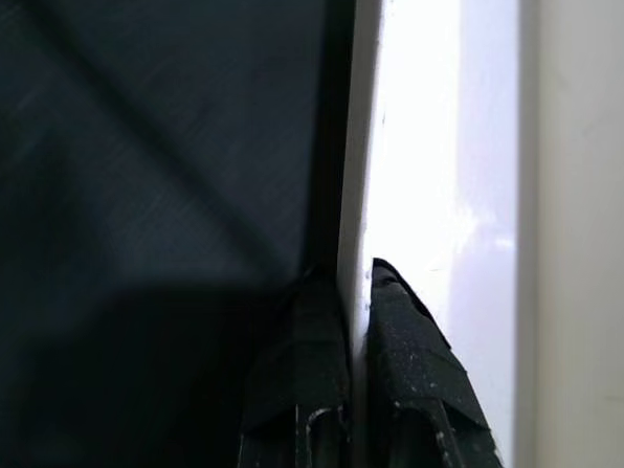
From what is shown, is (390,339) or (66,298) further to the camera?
(66,298)

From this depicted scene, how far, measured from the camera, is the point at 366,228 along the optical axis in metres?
0.073

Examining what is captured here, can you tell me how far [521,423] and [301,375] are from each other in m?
0.117

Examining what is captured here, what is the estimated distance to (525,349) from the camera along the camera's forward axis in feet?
0.484

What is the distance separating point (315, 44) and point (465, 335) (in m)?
0.104

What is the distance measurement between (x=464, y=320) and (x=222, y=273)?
0.272ft

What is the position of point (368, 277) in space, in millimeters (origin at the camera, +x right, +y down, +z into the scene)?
(10, 8, 74)

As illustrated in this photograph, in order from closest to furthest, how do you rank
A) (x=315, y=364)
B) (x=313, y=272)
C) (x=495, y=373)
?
(x=315, y=364), (x=313, y=272), (x=495, y=373)

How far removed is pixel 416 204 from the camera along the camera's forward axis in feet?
0.464

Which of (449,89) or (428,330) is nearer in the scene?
(428,330)

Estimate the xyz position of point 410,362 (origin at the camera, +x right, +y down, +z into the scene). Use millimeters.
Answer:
(15, 20, 65)

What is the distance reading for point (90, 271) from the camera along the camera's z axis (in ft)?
0.338

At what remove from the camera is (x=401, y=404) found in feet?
0.195

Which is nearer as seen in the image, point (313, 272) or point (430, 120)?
point (313, 272)

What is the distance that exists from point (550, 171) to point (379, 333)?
4.95 inches

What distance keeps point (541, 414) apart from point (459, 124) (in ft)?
0.339

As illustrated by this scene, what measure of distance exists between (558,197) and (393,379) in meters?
0.128

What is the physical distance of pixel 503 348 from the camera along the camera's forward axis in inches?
5.72

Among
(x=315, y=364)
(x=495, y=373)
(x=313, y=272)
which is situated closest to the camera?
(x=315, y=364)

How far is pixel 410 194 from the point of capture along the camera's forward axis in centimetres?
14.1

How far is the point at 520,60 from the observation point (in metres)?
0.165

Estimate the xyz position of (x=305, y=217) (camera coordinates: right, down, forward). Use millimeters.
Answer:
(-2, -5, 117)

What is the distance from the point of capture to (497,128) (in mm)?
157
